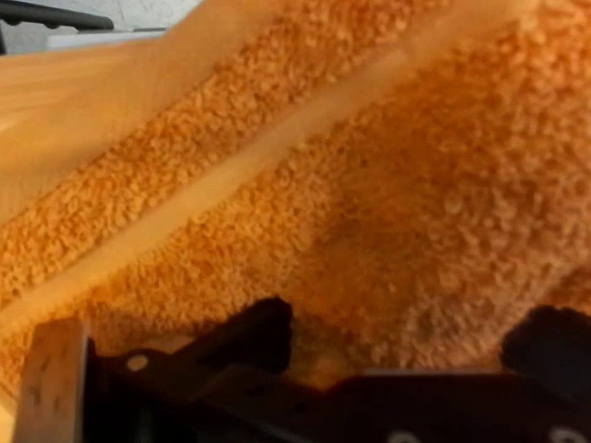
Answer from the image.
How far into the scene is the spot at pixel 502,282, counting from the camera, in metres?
It's 0.112 metres away.
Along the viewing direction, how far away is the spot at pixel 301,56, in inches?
4.1 inches.
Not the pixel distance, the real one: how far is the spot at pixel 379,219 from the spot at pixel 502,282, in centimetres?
Just about 3.4 centimetres.
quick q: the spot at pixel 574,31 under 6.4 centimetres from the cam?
no
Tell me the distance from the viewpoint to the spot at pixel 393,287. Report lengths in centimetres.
Roughly 11.6 centimetres.
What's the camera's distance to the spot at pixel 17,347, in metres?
The camera is 0.126 metres from the spot at pixel 17,347.
